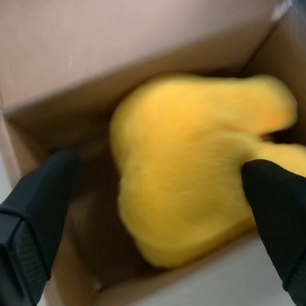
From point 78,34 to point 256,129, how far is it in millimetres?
98

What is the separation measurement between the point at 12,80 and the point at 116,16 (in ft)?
0.201

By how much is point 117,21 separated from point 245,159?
0.092 metres

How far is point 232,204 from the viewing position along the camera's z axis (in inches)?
3.94

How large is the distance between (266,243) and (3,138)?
0.353ft

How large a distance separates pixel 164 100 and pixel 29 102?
61 millimetres

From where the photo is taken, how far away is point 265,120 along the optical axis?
4.71 inches

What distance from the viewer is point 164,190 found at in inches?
3.93

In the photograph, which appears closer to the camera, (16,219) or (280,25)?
(16,219)

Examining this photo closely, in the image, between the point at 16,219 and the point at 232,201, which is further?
the point at 232,201

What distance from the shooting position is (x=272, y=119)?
12.2 cm

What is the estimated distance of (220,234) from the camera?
0.100 m

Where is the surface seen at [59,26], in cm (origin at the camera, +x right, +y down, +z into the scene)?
(-4.9, -6.6, 12.8)

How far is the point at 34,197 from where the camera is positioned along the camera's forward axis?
0.213 ft

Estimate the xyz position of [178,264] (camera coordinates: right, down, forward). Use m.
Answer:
(0.011, 0.047, 0.105)

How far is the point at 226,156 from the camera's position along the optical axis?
0.104 meters

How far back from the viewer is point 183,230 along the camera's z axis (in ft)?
0.327

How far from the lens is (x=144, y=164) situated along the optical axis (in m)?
0.101

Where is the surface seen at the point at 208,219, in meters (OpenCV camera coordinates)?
(0.022, 0.026, 0.100)

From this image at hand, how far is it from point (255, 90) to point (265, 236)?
2.65 inches
